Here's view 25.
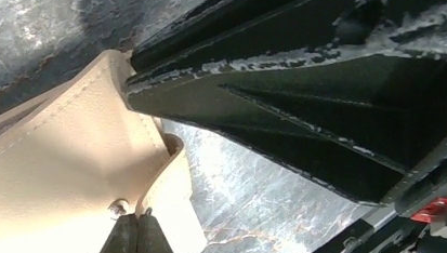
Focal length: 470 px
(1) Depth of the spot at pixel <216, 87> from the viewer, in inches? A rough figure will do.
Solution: 5 in.
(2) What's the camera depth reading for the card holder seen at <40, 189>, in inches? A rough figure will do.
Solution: 5 in.
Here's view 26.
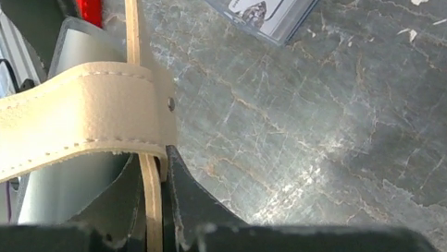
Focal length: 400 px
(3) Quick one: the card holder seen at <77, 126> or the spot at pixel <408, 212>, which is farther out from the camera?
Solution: The spot at pixel <408, 212>.
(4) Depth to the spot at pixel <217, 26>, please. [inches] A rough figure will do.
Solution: 16 in.
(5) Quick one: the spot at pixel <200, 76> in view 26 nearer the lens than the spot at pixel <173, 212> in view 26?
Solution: No.
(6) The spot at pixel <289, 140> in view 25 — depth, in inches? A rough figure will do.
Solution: 5 in.
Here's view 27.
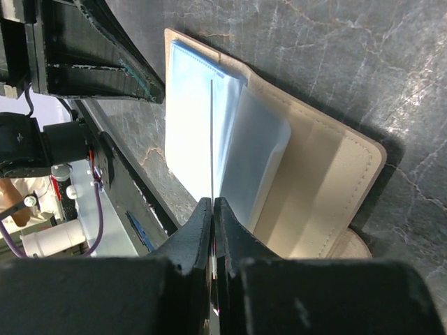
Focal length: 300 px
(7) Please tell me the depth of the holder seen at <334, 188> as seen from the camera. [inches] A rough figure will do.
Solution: 5 in.
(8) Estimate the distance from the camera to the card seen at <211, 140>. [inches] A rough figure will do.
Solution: 7 in.
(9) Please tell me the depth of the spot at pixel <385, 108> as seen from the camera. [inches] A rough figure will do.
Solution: 4 in.
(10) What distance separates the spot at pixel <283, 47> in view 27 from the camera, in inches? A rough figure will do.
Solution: 5 in.
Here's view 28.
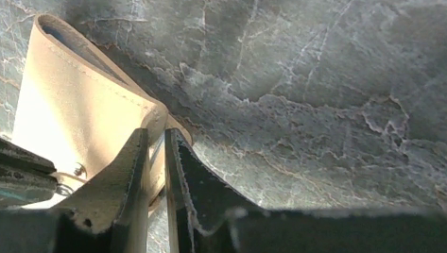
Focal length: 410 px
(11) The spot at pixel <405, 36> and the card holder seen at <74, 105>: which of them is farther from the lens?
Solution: The card holder seen at <74, 105>.
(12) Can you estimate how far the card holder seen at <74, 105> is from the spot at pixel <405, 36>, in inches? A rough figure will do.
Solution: 5 in.
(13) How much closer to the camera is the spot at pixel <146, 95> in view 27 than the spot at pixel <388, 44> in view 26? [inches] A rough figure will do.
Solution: 3 in.
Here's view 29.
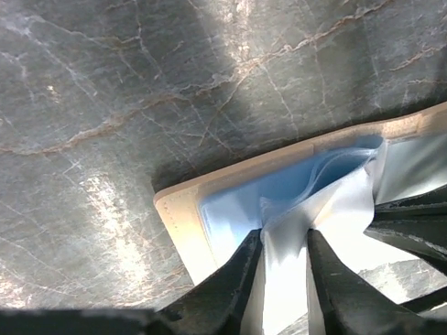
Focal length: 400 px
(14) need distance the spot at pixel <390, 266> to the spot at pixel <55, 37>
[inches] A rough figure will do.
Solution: 8 in.
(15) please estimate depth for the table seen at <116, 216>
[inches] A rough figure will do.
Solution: 6 in.
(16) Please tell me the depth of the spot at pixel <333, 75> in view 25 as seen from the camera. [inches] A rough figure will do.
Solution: 4 in.
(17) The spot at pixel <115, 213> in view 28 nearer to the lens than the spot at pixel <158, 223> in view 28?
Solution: Yes.
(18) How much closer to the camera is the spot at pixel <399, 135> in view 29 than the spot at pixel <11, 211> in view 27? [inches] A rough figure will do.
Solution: 46 in.
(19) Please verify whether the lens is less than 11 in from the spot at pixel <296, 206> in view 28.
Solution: Yes.
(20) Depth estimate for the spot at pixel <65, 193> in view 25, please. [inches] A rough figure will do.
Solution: 6 in.
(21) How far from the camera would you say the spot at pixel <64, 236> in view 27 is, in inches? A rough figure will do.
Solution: 36 in.
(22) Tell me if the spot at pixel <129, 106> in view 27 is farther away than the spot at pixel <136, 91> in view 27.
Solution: Yes.
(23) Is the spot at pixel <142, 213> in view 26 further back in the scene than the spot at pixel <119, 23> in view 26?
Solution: No.
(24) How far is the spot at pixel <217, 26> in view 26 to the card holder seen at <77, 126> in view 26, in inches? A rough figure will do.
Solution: 13 in.
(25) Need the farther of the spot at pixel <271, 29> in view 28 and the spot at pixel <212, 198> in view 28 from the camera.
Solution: The spot at pixel <271, 29> in view 28.
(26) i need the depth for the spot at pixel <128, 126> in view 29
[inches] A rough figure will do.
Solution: 5 in.
